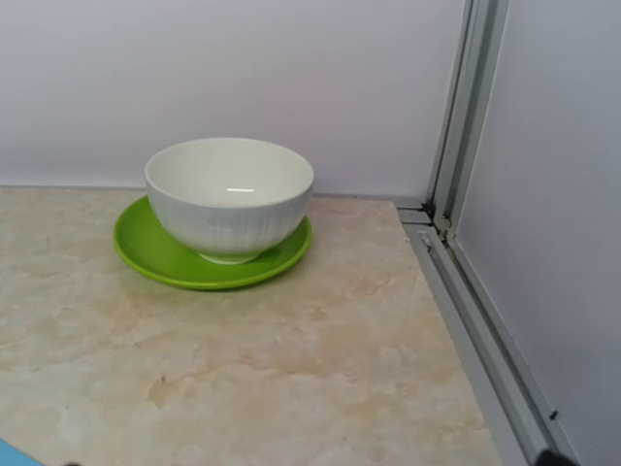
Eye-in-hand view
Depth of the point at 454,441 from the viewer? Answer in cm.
~24.4 cm
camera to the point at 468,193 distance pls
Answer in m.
~0.489 m
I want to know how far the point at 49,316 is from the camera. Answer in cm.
~29.6 cm
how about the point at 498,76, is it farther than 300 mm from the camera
Yes
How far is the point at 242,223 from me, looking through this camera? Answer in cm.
~30.8 cm
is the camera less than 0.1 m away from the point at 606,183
No
